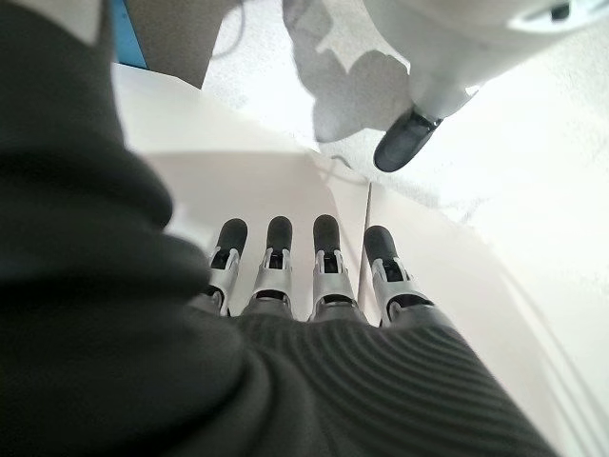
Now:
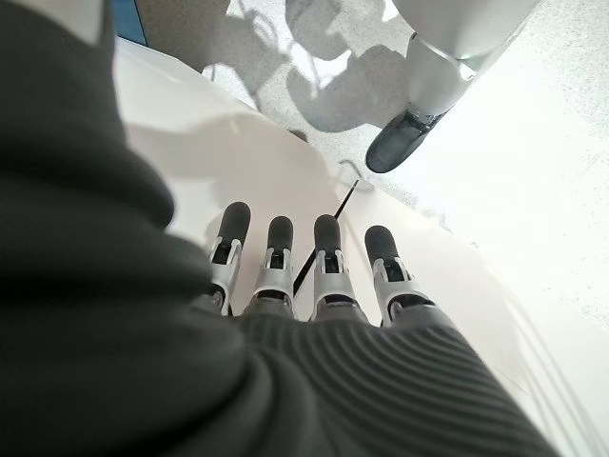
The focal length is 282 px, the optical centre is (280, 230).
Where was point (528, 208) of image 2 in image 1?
[542, 195]
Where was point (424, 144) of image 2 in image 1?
[432, 139]
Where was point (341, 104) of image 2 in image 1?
[344, 107]
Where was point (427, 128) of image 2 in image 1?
[435, 124]
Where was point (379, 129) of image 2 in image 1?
[385, 129]
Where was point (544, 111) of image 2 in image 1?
[551, 98]
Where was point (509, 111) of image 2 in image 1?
[516, 101]
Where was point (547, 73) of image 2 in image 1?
[551, 60]
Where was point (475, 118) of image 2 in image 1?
[482, 110]
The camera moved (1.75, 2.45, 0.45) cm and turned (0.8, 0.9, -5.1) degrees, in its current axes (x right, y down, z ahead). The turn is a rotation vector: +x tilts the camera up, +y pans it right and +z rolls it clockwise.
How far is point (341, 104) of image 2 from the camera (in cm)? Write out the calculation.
Same point in image 1: (344, 107)
Lens distortion: small
Without the rotation = (344, 107) rotated by (-0.8, -0.9, 5.1) degrees = (349, 118)
Parallax in y = 118 - 104 = 14 px
Pixels from centre = 118 - 230 = -112 px
Depth = (focal length * move down - pixels from centre * move ahead) / parallax = (282 * 2.45 - (-112) * 0.45) / 14 = (690.9 - (-50.4)) / 14 = 741.3 / 14 = 52.9 cm
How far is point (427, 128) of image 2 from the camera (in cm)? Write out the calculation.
Same point in image 1: (435, 124)
Lens distortion: small
Without the rotation = (435, 124) rotated by (-0.8, -0.9, 5.1) degrees = (437, 143)
Parallax in y = 143 - 128 = 15 px
Pixels from centre = 143 - 230 = -87 px
Depth = (focal length * move down - pixels from centre * move ahead) / parallax = (282 * 2.45 - (-87) * 0.45) / 15 = (690.9 - (-39.15)) / 15 = 730.05 / 15 = 48.7 cm
